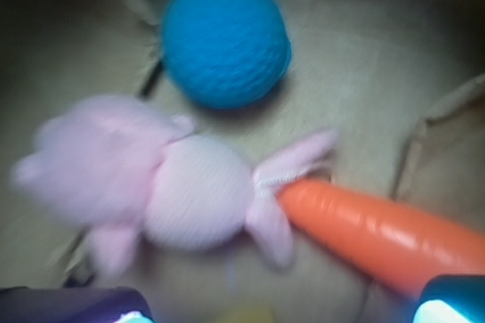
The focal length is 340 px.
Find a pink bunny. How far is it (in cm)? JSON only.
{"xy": [124, 171], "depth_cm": 9.0}
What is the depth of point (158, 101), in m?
0.127
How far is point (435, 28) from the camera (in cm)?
12.6
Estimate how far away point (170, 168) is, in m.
0.093
